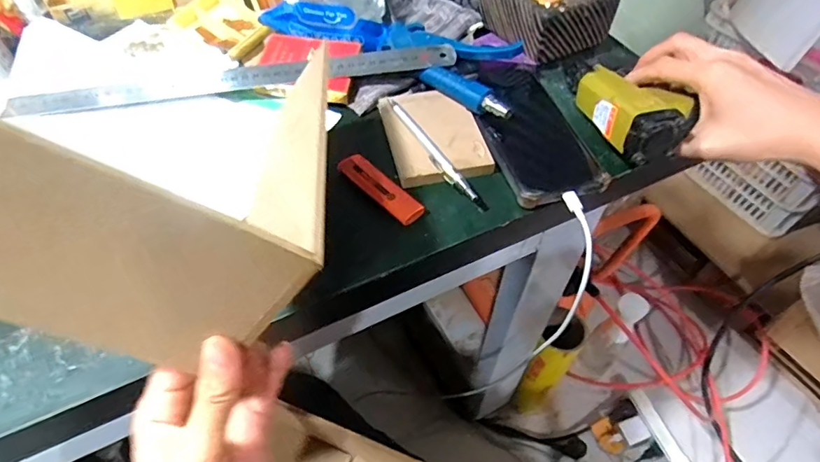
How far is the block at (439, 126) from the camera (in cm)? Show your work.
Edge pixels: (411, 93), (437, 183)
Real size across the line of sight ≈ 8.3 cm
Size in the image = √((437 − 411)² + (183 − 93)²) = 94 px
Focal length ≈ 490 px
Depth = focal length × real size / size in the image = 490 × 8.3 / 94 = 43.3 cm
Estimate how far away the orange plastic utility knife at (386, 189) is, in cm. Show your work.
Edge pixels: (344, 158), (418, 219)
Real size across the line of sight ≈ 7.8 cm
Size in the image = √((418 − 344)² + (219 − 158)²) = 96 px
Depth = focal length × real size / size in the image = 490 × 7.8 / 96 = 39.8 cm
